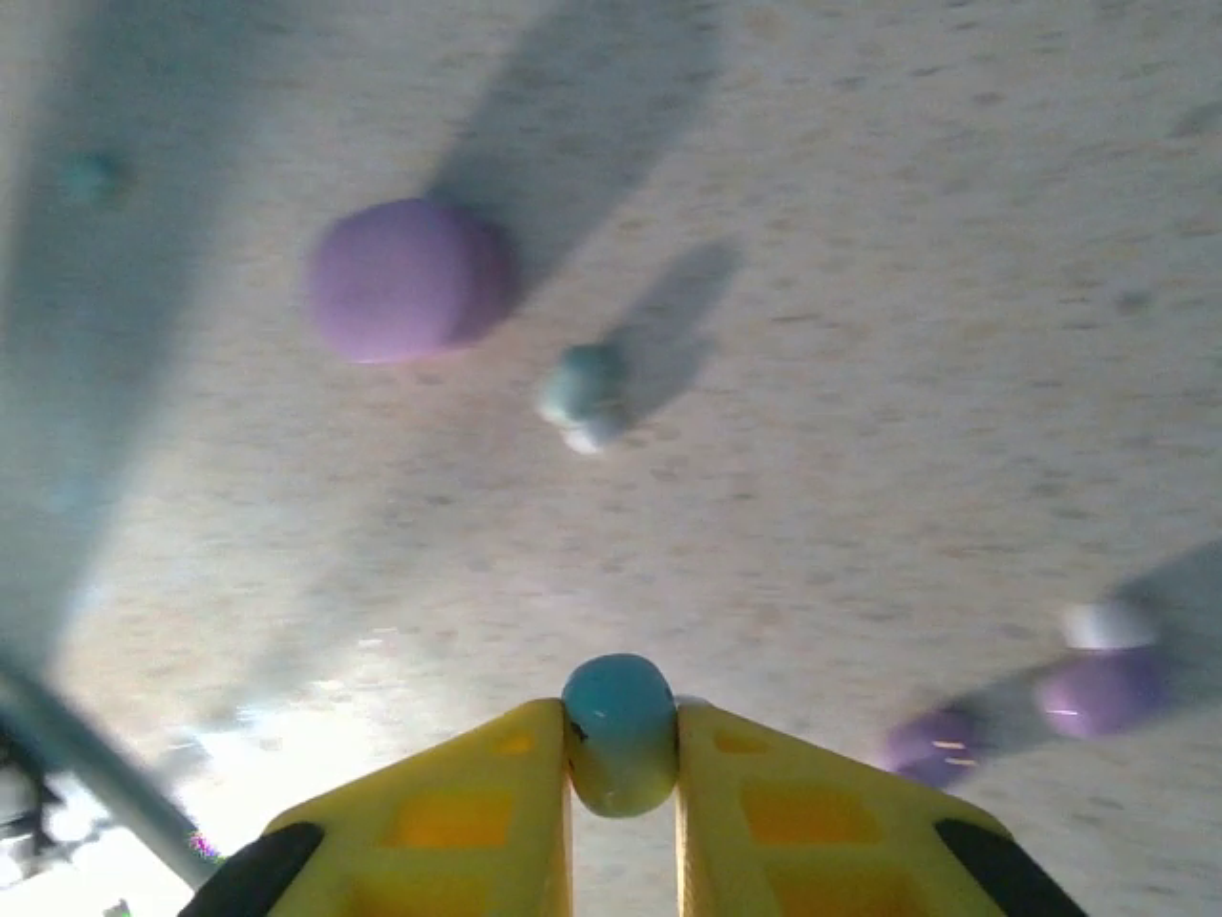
please estimate depth for the pale blue earbud at 623,711
Measure in mm. Roughly is fine. Just the number. 83
Compute the depth of the table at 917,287 in camera coordinates. Measure in mm. Roughly is fine. Just the number. 156
Looking at the picture, what's the actual width of the whitish-grey earbud at 583,396, in mm? Roughly is fine. Just the number. 21
depth from camera for the whitish-grey earbud at 583,396
Measure in mm. Roughly is fine. Just the number. 186
checking depth order, the purple earbud at 1098,688 or the closed purple case nearer the camera? purple earbud
I need the actual distance from the closed purple case at 405,279 to the table, not the on-screen one. Measure in mm. Roughly is fine. Just the number. 122
